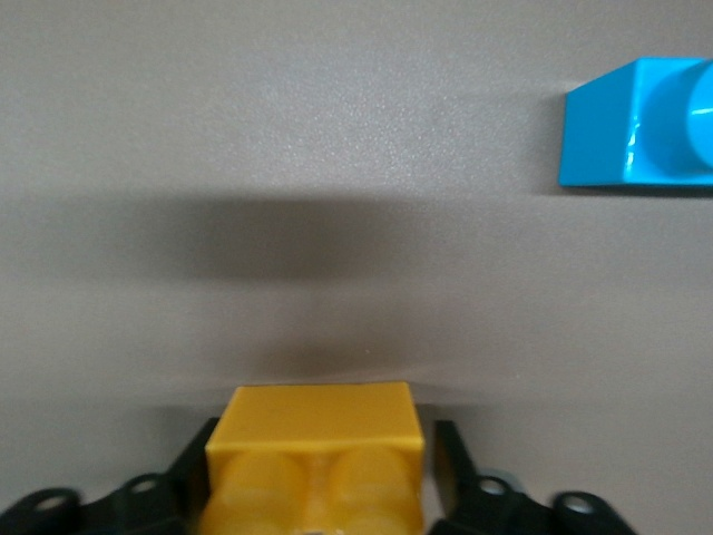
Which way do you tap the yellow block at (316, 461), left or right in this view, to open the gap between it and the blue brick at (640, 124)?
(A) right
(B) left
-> B
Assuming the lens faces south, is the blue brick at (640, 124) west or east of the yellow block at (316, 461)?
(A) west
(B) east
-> A
